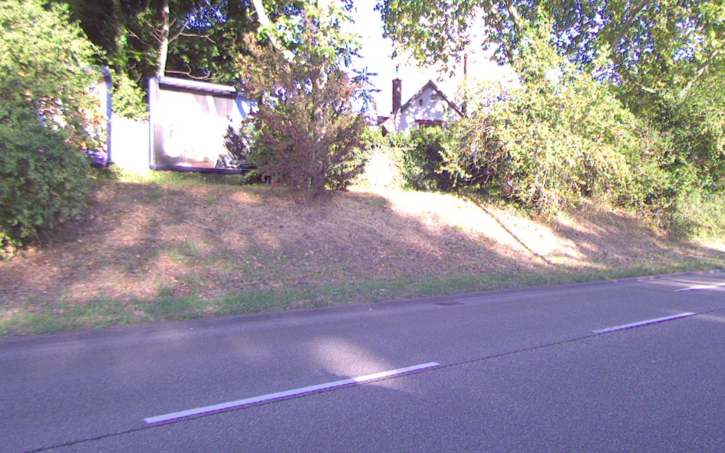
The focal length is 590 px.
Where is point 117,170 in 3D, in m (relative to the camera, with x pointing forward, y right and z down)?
(18.97, -7.51, -1.66)

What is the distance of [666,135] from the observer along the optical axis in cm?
2533

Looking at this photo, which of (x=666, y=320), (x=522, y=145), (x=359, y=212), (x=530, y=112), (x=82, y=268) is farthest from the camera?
(x=530, y=112)

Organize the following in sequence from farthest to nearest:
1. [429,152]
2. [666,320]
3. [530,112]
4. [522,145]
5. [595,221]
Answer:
[429,152], [595,221], [530,112], [522,145], [666,320]

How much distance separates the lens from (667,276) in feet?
53.0

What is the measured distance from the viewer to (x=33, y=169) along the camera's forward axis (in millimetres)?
9891

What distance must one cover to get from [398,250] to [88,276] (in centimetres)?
714

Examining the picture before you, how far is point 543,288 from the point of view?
13217 millimetres

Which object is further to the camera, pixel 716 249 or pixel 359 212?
pixel 716 249

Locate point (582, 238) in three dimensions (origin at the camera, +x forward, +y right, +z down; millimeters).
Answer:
(19968, 7628, 405)

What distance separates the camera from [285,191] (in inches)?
681

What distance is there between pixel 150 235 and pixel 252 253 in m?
2.09

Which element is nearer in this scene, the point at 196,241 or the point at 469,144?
the point at 196,241

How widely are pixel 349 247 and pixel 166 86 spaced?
30.5 ft

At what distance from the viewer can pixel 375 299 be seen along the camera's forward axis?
10600 mm

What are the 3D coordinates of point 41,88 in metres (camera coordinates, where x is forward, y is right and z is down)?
(10.47, -5.39, -2.24)

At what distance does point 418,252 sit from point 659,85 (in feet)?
63.4

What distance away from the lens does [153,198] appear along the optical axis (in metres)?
14.5

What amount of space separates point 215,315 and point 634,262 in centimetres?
1401

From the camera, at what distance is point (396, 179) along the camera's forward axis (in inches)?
996

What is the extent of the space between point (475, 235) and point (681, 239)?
454 inches

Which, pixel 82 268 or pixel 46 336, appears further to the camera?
pixel 82 268

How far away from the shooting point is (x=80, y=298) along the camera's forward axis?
9710 mm
